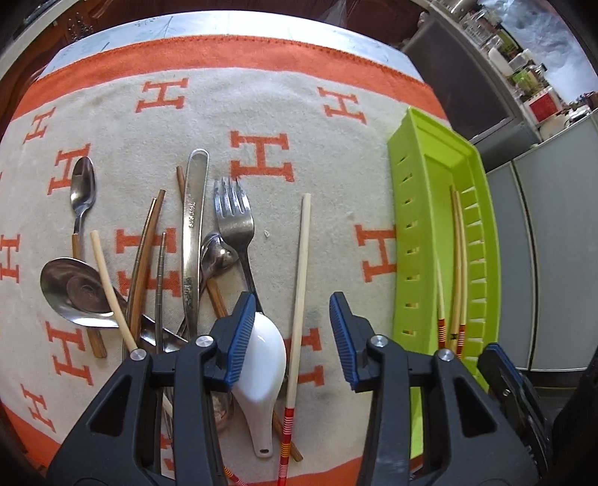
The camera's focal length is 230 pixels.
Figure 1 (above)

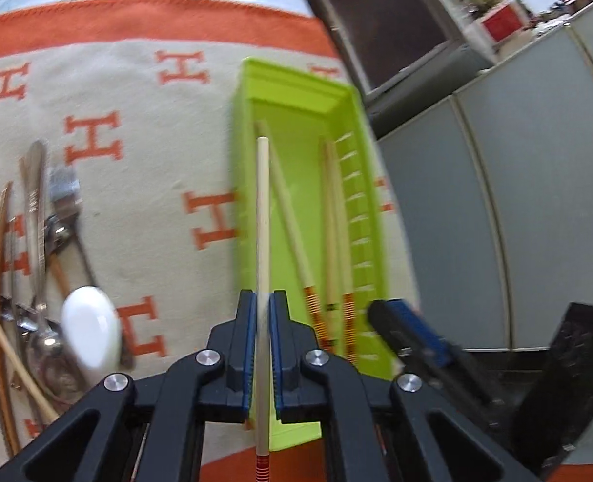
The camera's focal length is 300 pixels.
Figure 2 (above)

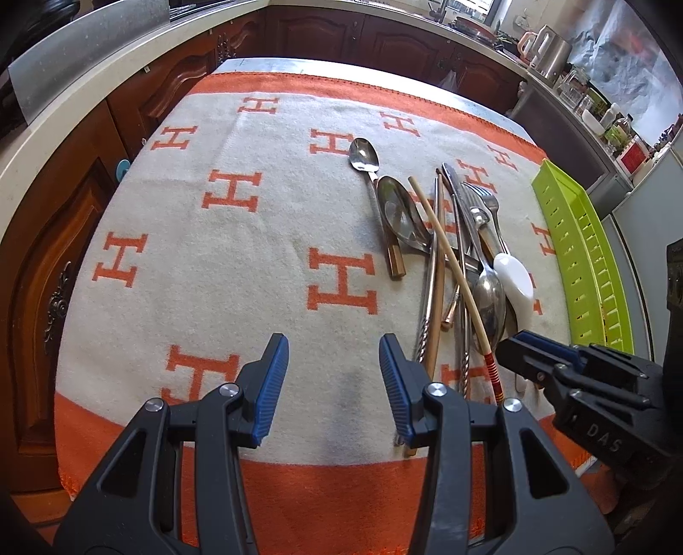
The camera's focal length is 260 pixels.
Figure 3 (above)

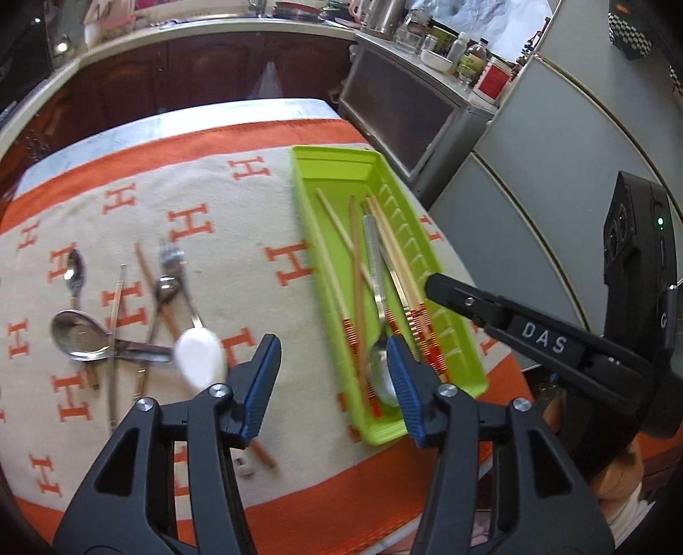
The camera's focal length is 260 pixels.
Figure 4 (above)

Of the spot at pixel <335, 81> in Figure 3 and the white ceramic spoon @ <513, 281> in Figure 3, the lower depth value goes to the white ceramic spoon @ <513, 281> in Figure 3.
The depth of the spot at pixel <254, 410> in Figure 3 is 0.07 m.
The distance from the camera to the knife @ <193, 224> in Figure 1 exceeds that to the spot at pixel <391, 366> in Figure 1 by 0.07 m.
